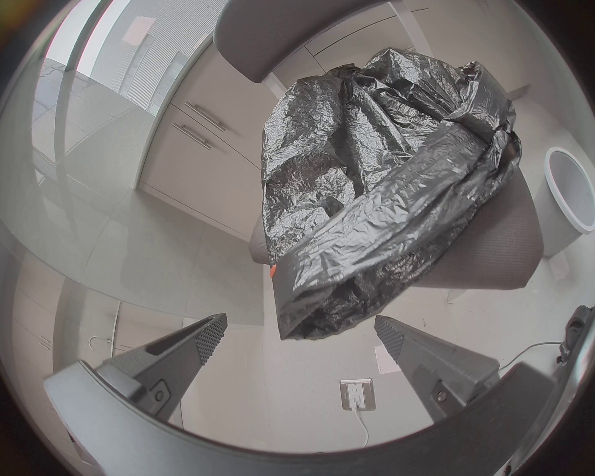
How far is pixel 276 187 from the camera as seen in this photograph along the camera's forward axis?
18.1cm

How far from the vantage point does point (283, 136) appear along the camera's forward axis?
0.185 m

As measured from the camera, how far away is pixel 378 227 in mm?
87

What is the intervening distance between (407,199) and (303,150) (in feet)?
0.432

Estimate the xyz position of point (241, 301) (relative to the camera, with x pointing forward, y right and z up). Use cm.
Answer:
(71.7, -27.3, -30.6)

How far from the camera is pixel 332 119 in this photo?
0.166 metres

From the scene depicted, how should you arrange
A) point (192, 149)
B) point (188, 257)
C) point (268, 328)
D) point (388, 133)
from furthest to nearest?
1. point (268, 328)
2. point (188, 257)
3. point (192, 149)
4. point (388, 133)

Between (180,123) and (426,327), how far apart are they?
3.173 ft

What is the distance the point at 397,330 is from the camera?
0.067 m

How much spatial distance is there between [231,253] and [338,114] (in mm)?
776

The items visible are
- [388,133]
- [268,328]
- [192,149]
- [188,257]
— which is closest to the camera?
[388,133]

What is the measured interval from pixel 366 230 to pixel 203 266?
722mm

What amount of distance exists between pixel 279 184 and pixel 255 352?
2.720ft

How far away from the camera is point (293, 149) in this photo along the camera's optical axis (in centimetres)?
17.6

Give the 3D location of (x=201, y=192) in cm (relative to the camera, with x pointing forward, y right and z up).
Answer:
(59.8, -40.2, 19.2)

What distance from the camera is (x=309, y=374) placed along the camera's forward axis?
19.95 inches

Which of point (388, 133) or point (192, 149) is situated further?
point (192, 149)

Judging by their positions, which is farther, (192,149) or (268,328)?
(268,328)

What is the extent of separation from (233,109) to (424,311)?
2.735 feet

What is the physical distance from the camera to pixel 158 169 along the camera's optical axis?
0.462 m

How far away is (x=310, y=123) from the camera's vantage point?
0.578ft

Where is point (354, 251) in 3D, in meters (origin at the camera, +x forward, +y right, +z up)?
(0.091, 0.033, -0.008)

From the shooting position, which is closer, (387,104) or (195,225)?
(387,104)
